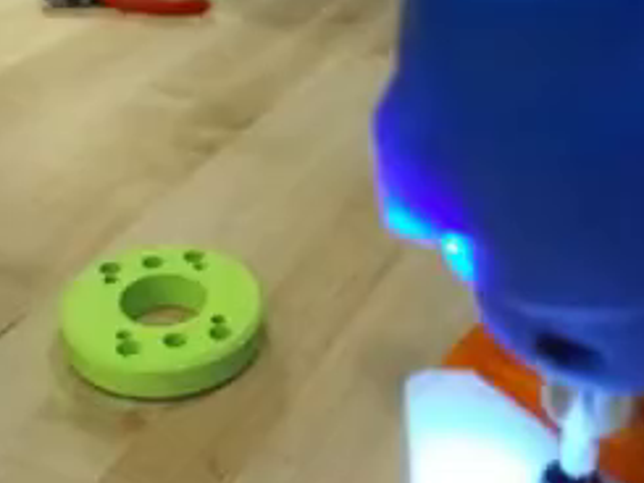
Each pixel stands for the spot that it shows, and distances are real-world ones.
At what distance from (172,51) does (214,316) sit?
32.6 centimetres

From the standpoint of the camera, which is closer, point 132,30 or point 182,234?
point 182,234

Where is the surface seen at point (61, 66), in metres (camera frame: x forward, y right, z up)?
(0.666, -0.178, 0.119)

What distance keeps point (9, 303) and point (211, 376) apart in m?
0.117

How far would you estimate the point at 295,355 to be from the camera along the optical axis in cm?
42.7

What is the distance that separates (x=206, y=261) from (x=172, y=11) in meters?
0.351

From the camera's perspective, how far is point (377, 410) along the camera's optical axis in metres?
0.398

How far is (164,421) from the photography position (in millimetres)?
393

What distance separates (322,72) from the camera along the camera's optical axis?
665 mm

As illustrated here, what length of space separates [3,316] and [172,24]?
1.136ft

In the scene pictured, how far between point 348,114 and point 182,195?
135mm

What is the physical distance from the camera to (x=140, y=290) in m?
0.438

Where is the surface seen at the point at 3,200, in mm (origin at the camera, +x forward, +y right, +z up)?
(527, -172, 22)

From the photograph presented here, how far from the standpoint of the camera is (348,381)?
0.413 metres

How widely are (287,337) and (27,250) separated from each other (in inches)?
5.81

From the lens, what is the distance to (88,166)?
557mm

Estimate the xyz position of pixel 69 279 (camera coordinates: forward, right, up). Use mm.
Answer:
(470, -122, -19)

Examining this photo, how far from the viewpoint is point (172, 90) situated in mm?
638

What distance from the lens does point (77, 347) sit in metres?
0.400
